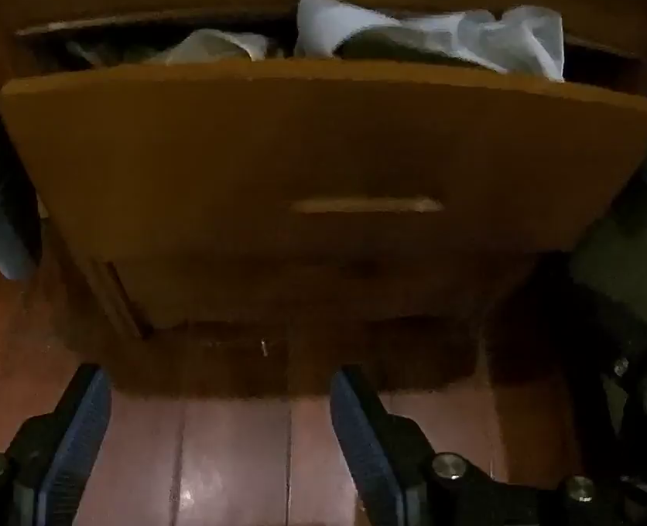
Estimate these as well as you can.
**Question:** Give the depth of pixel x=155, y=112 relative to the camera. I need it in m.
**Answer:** 0.212 m

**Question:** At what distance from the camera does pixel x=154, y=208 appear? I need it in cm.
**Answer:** 28.6 cm

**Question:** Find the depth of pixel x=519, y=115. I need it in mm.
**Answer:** 228 mm

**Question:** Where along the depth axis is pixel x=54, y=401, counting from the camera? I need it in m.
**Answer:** 0.451 m

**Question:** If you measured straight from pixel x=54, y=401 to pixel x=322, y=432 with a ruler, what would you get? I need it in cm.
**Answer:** 29.6 cm

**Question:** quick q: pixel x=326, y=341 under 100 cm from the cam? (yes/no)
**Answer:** Yes

